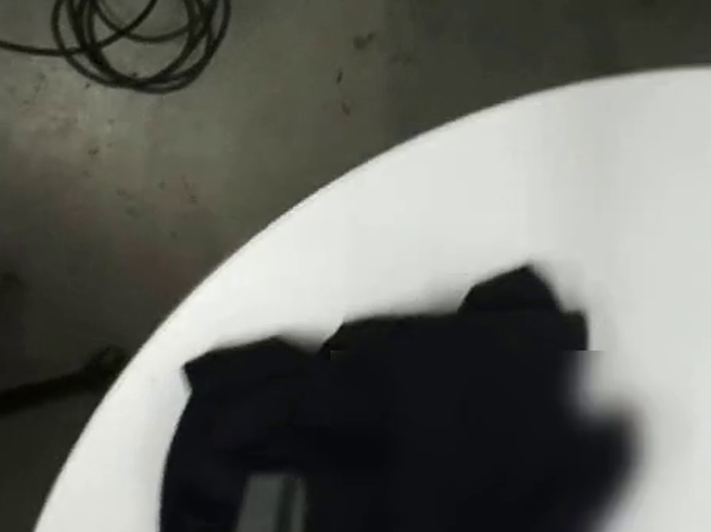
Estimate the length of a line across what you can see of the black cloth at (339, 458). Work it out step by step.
True size ≈ 23.6 cm
Opposite edges: (185, 413), (590, 531)
Size in pixels = sqrt((590 - 185)^2 + (531 - 413)^2) = 422 px
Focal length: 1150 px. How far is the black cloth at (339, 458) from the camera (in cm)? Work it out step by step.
Distance = focal length * true size / size in pixels = 1150 * 23.6 / 422 = 64.3 cm
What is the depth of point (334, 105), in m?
1.343
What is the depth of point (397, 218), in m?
0.657
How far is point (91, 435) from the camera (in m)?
0.664
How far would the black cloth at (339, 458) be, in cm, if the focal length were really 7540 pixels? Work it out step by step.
Distance = focal length * true size / size in pixels = 7540 * 23.6 / 422 = 421.7 cm
